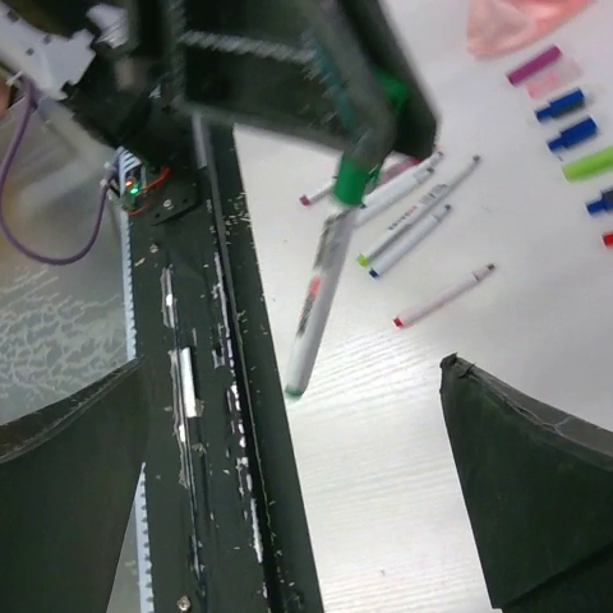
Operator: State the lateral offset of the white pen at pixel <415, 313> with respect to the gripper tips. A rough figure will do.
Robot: right: 92 mm
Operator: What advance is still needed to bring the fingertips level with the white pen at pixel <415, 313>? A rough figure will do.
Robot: 166 mm
